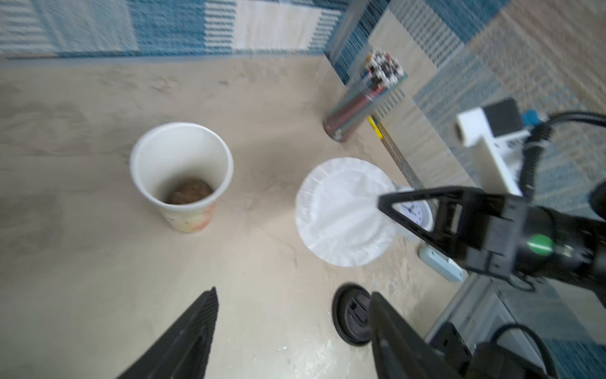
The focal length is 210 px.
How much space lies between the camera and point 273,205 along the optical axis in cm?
40.3

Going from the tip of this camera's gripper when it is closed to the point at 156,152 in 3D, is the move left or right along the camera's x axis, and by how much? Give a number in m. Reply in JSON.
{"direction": "left", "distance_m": 0.140}

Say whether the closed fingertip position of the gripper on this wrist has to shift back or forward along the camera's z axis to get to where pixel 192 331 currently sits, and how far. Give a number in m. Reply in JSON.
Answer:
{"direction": "back", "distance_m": 0.023}

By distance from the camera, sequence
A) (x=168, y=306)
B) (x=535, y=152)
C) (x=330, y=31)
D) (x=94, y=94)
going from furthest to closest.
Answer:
1. (x=330, y=31)
2. (x=94, y=94)
3. (x=168, y=306)
4. (x=535, y=152)

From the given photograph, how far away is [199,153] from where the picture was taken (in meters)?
0.253

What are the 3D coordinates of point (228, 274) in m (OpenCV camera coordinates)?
(-0.099, 0.131, 0.330)

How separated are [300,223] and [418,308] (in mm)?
354

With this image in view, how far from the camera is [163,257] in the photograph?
1.014ft

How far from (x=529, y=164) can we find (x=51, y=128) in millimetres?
601

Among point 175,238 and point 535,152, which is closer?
point 535,152

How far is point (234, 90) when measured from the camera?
48.9 centimetres

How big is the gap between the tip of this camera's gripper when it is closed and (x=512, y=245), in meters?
0.193

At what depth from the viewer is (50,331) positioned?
9.56 inches

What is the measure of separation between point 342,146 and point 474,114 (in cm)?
35.2

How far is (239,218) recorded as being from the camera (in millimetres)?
371

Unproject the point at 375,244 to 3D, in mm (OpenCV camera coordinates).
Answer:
(95, 66, 244)

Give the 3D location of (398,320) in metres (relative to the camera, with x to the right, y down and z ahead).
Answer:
(0.038, 0.045, 0.075)

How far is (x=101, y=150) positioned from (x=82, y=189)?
6.5 cm

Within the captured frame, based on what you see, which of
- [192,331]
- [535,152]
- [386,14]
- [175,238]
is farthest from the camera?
[386,14]

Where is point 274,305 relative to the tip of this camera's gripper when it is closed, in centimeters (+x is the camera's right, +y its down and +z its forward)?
(-2.9, 12.9, 23.9)

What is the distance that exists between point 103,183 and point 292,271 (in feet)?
1.062

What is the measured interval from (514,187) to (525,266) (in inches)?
2.40

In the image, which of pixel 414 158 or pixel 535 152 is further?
pixel 414 158

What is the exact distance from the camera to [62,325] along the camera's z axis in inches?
9.76

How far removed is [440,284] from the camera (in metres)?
0.472

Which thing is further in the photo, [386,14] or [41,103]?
[386,14]

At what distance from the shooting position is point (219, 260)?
0.333 m
